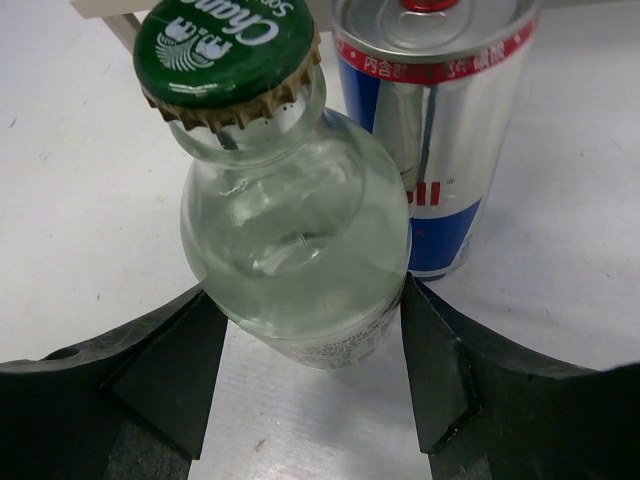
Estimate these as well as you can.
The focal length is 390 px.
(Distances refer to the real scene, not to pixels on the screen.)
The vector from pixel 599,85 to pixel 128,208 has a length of 12.4 in.
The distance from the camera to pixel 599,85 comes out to 8.8 in.
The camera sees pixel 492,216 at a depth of 8.2 in.
